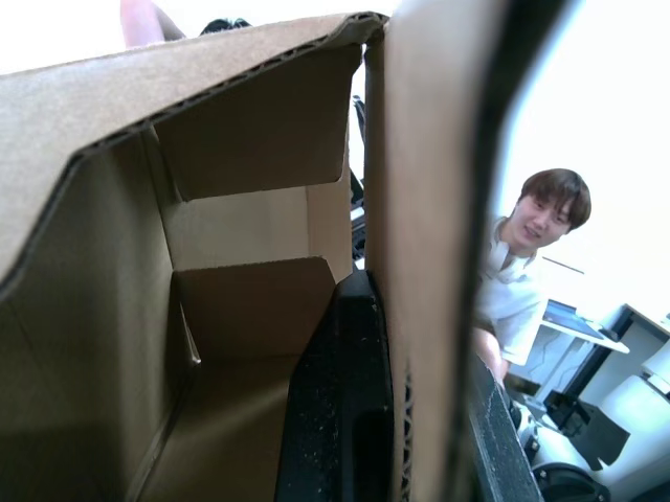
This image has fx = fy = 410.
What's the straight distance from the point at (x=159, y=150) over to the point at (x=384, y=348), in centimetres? about 8.7 cm
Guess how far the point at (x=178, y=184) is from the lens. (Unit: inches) about 4.9 in
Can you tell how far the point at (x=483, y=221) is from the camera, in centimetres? about 4.7 cm
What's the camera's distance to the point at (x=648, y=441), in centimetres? about 30.7 cm
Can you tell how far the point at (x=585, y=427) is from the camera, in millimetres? about 332 mm
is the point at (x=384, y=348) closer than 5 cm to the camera no
